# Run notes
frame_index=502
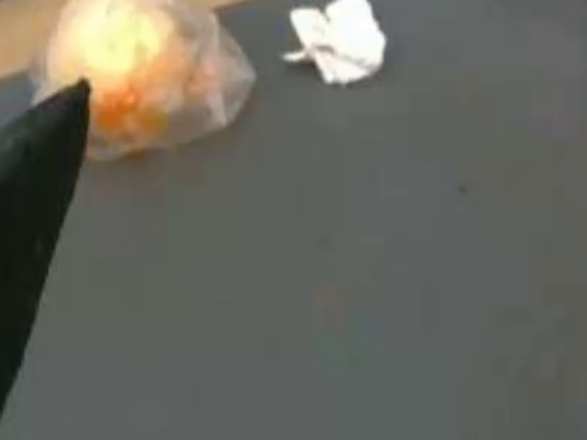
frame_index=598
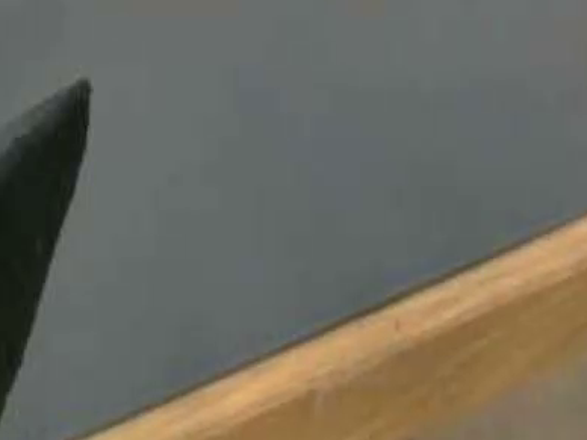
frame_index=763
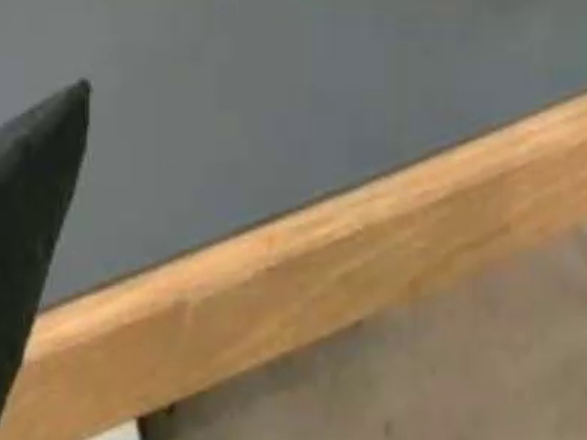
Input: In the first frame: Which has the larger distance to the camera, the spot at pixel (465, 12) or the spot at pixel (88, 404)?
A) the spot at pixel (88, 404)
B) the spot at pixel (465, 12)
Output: B) the spot at pixel (465, 12)
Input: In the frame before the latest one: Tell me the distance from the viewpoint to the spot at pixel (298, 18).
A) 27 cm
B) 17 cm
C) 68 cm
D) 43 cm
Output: A) 27 cm
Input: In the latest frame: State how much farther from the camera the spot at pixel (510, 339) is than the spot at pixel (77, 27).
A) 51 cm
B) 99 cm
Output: B) 99 cm
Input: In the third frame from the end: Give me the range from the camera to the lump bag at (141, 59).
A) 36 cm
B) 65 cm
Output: A) 36 cm
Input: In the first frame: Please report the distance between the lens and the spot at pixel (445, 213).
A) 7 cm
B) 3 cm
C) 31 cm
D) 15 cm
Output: C) 31 cm
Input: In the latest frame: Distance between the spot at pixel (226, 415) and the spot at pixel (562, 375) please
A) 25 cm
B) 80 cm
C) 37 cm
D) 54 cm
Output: D) 54 cm
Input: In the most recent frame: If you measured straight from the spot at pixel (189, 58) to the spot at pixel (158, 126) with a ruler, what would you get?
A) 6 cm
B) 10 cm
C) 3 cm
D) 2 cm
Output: C) 3 cm
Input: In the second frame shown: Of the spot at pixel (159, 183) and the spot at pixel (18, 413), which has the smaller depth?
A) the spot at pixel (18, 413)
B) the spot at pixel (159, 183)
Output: A) the spot at pixel (18, 413)
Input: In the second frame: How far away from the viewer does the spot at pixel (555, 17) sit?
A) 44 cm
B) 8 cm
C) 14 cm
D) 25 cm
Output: D) 25 cm
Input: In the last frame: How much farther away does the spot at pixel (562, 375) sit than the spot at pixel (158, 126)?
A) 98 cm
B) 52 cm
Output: A) 98 cm
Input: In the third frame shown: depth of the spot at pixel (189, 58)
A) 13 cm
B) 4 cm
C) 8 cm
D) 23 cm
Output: D) 23 cm
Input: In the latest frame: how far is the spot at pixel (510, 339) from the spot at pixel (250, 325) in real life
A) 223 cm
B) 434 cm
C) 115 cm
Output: C) 115 cm
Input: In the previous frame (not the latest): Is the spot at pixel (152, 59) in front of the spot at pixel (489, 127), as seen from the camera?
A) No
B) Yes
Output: A) No
